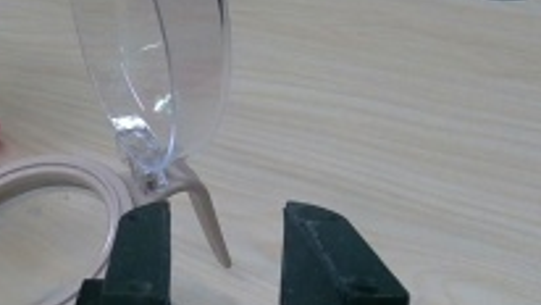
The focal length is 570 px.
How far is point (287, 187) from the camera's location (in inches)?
12.41

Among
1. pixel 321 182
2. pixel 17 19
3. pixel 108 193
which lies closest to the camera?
pixel 108 193

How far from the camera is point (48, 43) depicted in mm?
442

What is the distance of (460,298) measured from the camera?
26.1 centimetres

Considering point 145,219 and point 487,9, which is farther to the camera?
point 487,9

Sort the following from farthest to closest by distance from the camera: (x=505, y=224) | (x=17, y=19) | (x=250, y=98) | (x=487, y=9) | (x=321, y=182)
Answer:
1. (x=17, y=19)
2. (x=487, y=9)
3. (x=250, y=98)
4. (x=321, y=182)
5. (x=505, y=224)

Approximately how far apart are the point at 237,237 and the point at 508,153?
0.148m

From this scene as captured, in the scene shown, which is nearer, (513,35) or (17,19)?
(513,35)

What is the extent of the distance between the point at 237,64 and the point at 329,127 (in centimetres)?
9.0

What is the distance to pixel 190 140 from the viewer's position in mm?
151

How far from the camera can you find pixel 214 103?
0.148m

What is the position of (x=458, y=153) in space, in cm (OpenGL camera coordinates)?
(9.8, -0.2, -32.4)

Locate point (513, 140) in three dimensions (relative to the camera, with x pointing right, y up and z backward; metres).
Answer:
(0.126, 0.005, -0.328)

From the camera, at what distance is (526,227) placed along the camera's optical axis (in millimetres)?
287

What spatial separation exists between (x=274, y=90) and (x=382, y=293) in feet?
0.995

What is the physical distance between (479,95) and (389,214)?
10.3 centimetres

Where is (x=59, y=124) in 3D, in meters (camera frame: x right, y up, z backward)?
(-0.141, 0.019, -0.369)

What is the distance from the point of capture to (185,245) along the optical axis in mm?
291

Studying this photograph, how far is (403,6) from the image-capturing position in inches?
16.88

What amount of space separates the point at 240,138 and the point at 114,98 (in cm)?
15.4

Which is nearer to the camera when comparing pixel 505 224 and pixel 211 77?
pixel 211 77

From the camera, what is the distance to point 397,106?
0.355m

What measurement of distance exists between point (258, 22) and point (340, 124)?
5.01 inches
